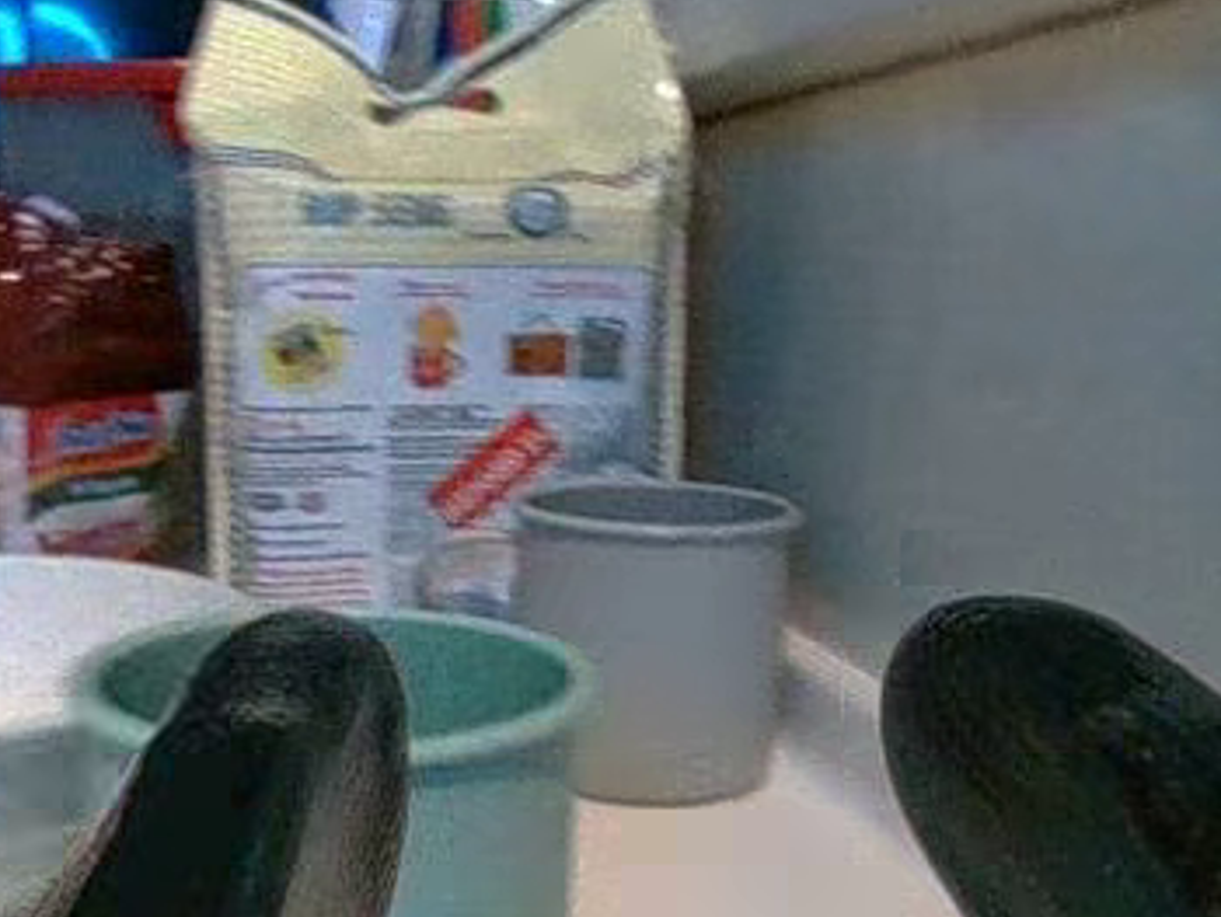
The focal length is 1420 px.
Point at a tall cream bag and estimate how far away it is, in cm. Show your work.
Location: (437, 263)
Endpoints: (203, 298), (677, 281)
Size in the image = sqrt((677 - 203)^2 + (298 - 281)^2) = 474 px
Real size: about 14.9 cm
Depth = focal length * real size / size in the image = 1420 * 14.9 / 474 = 44.6 cm
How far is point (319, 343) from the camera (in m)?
0.433
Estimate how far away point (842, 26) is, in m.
0.348
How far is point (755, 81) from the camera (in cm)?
43.8
